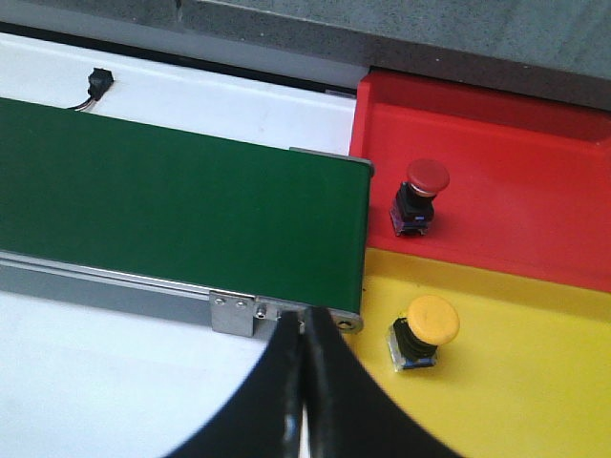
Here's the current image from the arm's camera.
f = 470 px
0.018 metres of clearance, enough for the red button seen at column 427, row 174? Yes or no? no
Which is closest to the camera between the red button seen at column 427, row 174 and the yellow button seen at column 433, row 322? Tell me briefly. Pretty sure it's the yellow button.
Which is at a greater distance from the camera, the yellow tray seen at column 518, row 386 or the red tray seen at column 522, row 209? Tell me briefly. The red tray is more distant.
